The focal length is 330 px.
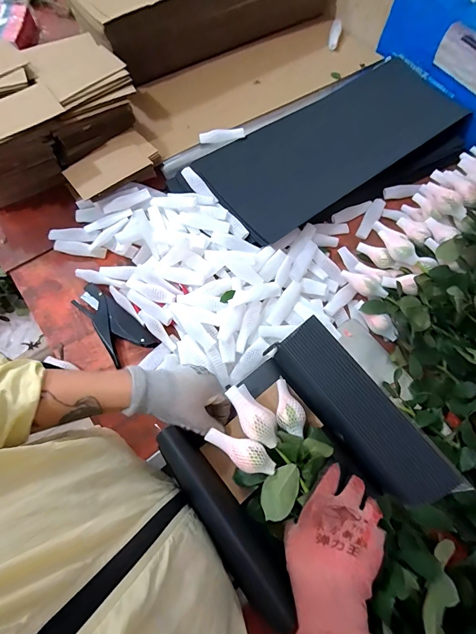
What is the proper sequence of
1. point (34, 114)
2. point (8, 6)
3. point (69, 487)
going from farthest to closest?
1. point (8, 6)
2. point (34, 114)
3. point (69, 487)

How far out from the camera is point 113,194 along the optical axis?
2.033ft

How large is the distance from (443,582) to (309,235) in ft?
1.647

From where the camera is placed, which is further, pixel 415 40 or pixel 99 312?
pixel 415 40

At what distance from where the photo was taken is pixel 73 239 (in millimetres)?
605

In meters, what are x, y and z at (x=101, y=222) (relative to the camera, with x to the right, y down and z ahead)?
(-0.254, -0.175, 0.608)

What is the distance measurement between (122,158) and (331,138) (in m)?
0.428

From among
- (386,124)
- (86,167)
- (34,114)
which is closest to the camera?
(34,114)

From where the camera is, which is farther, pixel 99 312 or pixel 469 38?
pixel 469 38

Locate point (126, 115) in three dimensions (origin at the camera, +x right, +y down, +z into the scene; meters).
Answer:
(-0.212, -0.384, 0.623)

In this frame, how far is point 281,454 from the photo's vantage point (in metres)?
0.367

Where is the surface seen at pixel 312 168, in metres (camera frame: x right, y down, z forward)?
(0.155, -0.310, 0.686)

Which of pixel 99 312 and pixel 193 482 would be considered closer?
pixel 193 482

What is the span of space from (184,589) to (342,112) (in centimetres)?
82.7

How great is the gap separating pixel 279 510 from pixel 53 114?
0.677m

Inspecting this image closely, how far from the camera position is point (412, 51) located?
0.748 m

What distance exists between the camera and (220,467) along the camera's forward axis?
0.401 meters

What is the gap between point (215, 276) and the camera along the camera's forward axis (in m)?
0.563

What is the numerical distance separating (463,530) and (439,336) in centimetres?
27.7

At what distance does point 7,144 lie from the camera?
54.0 centimetres

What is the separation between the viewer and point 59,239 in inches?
23.88

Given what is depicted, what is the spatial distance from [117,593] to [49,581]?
0.050m

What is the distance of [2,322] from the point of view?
1104 millimetres
